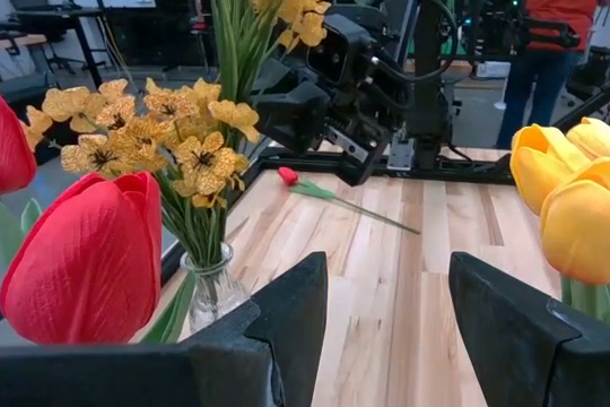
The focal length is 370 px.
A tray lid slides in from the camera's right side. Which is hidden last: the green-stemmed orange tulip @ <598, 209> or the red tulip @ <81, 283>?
The red tulip
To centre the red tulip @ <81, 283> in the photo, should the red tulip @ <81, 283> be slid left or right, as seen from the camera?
Right
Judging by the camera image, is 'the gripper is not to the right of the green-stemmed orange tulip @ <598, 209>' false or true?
True
